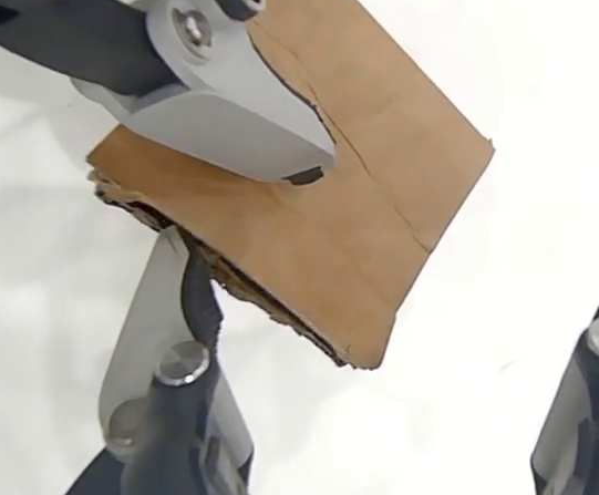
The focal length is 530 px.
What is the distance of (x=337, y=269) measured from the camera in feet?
0.447

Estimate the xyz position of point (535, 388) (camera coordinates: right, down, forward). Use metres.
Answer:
(0.123, 0.079, 0.274)

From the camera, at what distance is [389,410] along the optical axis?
0.833ft

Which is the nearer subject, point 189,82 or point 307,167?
point 189,82

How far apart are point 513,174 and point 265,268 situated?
16.9 cm

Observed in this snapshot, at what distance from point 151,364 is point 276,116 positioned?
4.8 cm

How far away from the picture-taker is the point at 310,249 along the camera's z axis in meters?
0.134

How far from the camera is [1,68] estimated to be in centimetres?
19.8

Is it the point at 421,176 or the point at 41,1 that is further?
the point at 421,176

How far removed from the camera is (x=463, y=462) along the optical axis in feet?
0.883

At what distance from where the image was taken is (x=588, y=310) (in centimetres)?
27.6

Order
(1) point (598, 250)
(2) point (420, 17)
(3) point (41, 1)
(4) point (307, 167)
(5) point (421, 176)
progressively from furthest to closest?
(1) point (598, 250), (2) point (420, 17), (5) point (421, 176), (4) point (307, 167), (3) point (41, 1)

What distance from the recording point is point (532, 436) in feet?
0.913

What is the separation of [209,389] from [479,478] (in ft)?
0.764

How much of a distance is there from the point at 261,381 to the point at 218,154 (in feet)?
0.495

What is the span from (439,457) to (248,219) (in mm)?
194

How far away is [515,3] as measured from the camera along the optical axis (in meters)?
0.237

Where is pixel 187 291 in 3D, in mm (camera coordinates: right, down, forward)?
(-22, 9, 111)

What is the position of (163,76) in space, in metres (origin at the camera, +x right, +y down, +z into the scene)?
(-0.020, -0.025, 0.082)

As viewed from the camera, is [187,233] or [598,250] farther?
[598,250]

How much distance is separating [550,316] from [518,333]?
22 millimetres

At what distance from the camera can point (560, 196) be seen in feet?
0.853

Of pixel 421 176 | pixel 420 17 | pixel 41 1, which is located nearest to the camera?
pixel 41 1
